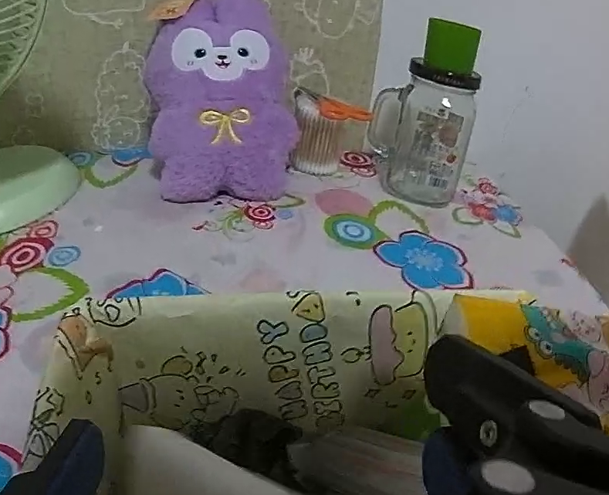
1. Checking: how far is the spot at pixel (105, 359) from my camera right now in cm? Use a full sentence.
Judging by eye, the spot at pixel (105, 359) is 16.0cm from the camera.
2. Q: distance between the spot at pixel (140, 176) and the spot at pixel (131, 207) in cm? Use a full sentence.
The straight-line distance between the spot at pixel (140, 176) and the spot at pixel (131, 207) is 6.5cm.
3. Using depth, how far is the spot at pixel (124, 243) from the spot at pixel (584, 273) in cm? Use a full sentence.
As the crow flies, the spot at pixel (124, 243) to the spot at pixel (584, 273) is 82.9cm.
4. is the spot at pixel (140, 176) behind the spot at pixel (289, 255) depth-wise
Yes
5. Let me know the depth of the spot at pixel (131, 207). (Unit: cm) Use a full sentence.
The image puts the spot at pixel (131, 207) at a depth of 40.8cm.
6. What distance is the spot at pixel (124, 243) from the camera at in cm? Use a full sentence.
The distance from the camera to the spot at pixel (124, 243) is 35.9cm.
